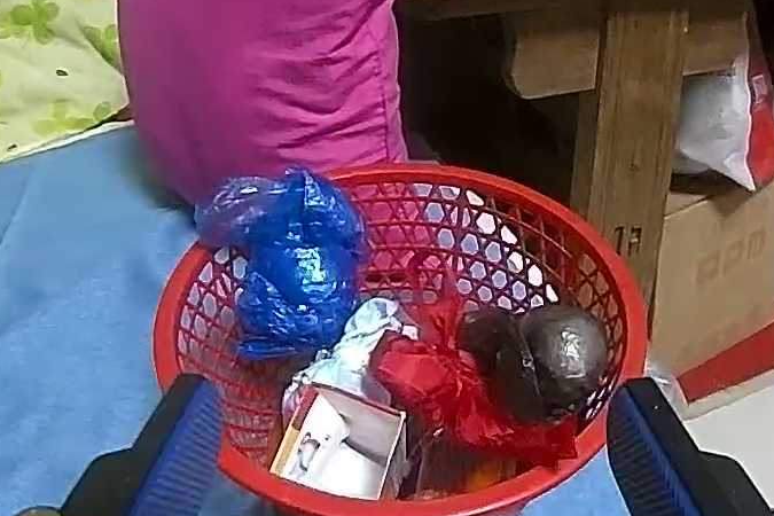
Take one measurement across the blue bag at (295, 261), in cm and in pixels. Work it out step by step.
True size ≈ 7.4 cm
Opposite edges: (238, 281), (366, 238)
Size in the image = √((366 − 238)² + (281 − 238)²) = 135 px
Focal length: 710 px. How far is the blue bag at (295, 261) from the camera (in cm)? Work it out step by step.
Depth = focal length × true size / size in the image = 710 × 7.4 / 135 = 38.9 cm
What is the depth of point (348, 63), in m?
0.454
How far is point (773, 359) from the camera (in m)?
0.956
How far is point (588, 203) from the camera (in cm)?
67.9
